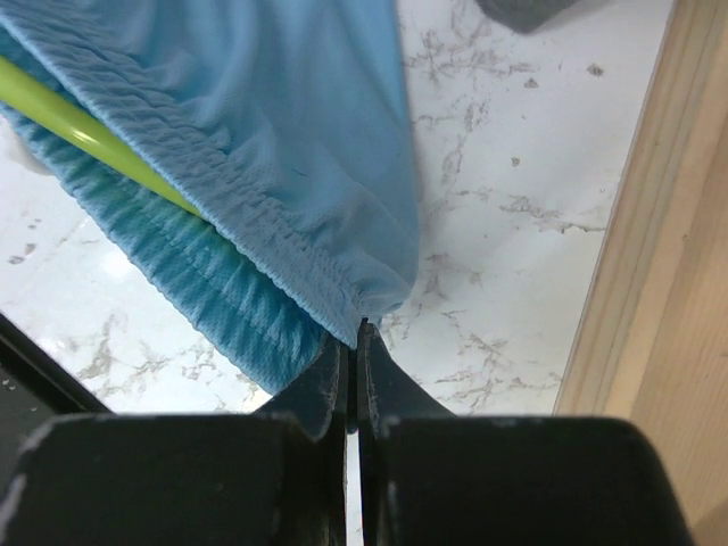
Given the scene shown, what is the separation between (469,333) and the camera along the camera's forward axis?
294mm

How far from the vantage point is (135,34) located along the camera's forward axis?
0.197 m

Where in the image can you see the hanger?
(92,126)

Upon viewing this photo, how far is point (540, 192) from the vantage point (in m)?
0.281

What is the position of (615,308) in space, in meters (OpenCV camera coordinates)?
(0.148, 0.020, 0.256)

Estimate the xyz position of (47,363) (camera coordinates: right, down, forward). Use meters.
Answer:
(-0.216, 0.061, 0.302)

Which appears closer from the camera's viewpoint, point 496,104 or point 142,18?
point 142,18

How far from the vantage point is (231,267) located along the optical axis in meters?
0.146

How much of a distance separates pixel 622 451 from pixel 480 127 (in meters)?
0.270

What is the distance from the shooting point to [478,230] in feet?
0.935

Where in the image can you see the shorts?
[286, 137]

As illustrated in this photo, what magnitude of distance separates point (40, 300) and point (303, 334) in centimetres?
24.5

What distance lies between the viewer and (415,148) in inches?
10.96

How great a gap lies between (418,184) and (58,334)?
0.260 meters

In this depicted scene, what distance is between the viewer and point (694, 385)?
0.292 meters

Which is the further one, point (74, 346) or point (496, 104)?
point (74, 346)

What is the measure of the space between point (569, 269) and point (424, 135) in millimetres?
127

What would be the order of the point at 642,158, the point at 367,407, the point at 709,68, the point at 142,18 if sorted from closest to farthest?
the point at 367,407 → the point at 142,18 → the point at 709,68 → the point at 642,158

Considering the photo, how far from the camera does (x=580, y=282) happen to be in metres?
0.289
